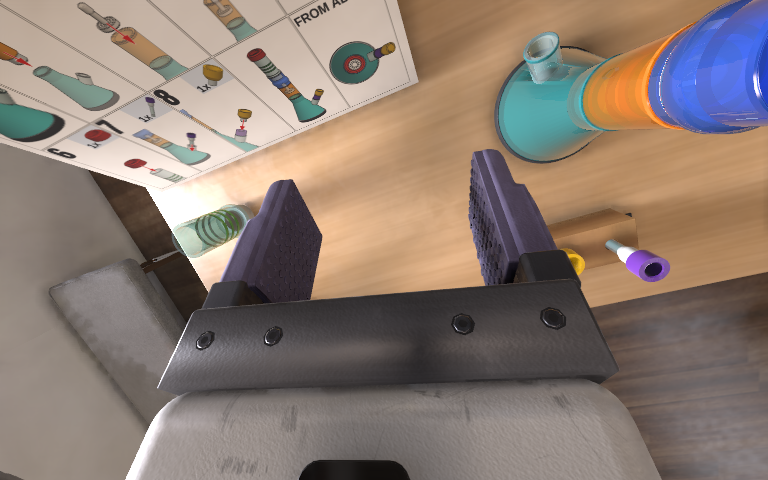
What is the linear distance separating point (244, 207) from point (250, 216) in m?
0.016

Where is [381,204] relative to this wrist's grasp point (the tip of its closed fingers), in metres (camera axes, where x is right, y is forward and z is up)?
(-0.005, 0.287, 0.033)

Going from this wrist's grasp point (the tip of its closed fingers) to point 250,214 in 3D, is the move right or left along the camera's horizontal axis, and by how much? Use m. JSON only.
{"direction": "left", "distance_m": 0.205}

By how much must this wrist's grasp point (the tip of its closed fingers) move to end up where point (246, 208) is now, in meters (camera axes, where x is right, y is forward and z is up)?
(-0.211, 0.312, 0.030)

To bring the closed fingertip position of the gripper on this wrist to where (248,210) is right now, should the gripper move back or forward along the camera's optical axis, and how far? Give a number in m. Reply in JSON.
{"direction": "forward", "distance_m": 0.312}

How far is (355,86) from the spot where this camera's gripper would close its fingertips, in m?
0.264

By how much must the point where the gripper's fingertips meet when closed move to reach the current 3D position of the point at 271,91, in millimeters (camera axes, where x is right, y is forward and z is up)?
(-124, 186, 144)

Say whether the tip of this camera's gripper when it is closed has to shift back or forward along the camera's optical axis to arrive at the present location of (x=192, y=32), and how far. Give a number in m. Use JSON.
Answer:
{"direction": "forward", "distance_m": 0.110}

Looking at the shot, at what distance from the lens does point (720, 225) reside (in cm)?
36.4

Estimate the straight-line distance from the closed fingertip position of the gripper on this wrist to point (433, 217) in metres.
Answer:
0.291

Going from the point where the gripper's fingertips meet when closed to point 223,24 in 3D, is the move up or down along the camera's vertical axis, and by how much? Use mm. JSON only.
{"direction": "up", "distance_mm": 160}

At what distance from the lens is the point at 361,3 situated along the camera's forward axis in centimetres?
24.9

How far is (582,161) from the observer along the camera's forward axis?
362 millimetres

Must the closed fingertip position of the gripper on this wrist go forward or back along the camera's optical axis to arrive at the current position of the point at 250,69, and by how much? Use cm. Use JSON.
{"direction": "forward", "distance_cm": 15.5}

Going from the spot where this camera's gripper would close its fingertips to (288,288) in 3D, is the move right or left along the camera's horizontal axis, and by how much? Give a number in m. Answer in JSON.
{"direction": "left", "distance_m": 0.037}

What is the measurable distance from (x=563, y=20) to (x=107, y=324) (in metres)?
1.613

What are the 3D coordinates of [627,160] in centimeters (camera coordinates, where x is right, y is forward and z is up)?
(29.8, 35.5, 9.7)

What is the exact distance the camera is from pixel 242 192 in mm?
441

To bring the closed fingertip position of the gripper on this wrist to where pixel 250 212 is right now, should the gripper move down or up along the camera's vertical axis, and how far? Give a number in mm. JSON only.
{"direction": "up", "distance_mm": 24}

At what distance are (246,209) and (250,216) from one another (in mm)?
12
